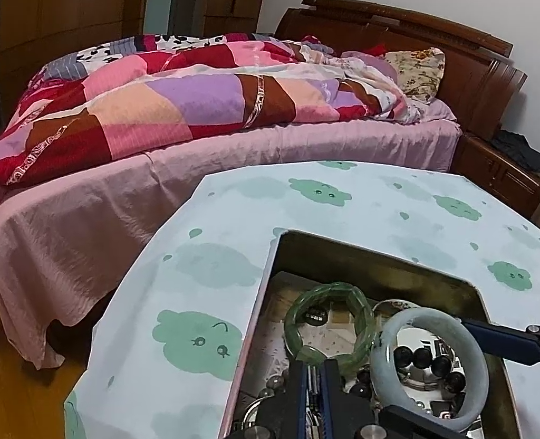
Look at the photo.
Query: In terms of depth, which comes first from the camera: pixel (453,304) or pixel (56,223)?
Result: Pixel (453,304).
Query: How far off is pixel (201,51) from whoever took this picture in cm?
Result: 102.1 centimetres.
Query: In terms of depth, which comes first from the camera: pixel (281,47) or pixel (55,126)?
Result: Pixel (55,126).
Query: How far is pixel (88,301) from where the picture was taken in cm?
Result: 69.0 centimetres.
Query: From the camera, how far is pixel (330,244) in cm?
Result: 20.6 centimetres.
